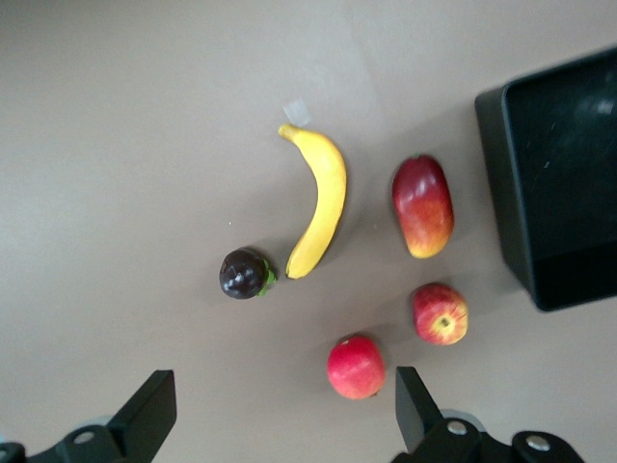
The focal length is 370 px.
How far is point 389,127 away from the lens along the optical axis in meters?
0.437

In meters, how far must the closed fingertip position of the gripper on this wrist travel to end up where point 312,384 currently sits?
0.428

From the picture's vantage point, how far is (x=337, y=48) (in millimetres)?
413

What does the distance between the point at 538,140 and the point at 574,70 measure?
0.077 meters

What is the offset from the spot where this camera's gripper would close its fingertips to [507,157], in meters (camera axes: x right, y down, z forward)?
(0.197, -0.136, 0.189)

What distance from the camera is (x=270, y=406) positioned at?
1.898ft

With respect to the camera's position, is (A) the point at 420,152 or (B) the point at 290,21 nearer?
(B) the point at 290,21

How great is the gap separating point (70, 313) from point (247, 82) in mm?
419

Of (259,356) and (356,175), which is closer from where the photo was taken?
(356,175)

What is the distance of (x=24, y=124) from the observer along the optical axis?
1.507 feet

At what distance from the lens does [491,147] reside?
1.316 ft

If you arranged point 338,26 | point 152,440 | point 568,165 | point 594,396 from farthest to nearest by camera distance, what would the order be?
point 594,396 > point 568,165 > point 338,26 > point 152,440

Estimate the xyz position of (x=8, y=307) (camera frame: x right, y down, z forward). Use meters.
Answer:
(-0.448, 0.106, 0.548)

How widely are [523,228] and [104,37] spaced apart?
19.63 inches

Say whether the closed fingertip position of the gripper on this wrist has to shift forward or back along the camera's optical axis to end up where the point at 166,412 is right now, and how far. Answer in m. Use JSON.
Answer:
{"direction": "back", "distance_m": 0.022}

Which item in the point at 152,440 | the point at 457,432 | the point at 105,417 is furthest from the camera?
the point at 105,417

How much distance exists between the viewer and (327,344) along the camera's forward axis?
0.536m

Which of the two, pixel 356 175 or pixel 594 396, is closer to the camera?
pixel 356 175

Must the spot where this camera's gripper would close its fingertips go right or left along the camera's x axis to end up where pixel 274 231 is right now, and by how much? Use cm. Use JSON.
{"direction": "left", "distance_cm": 3.8}

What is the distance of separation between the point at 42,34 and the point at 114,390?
0.502m

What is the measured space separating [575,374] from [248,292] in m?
0.476

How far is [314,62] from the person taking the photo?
0.418 metres

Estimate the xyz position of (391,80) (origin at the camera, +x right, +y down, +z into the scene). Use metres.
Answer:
(0.091, -0.175, 0.420)

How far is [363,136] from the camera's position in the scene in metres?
0.442

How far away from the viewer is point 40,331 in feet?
1.832

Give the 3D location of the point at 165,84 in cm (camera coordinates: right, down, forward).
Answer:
(-17.1, -17.7, 43.5)

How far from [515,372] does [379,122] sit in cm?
40.5
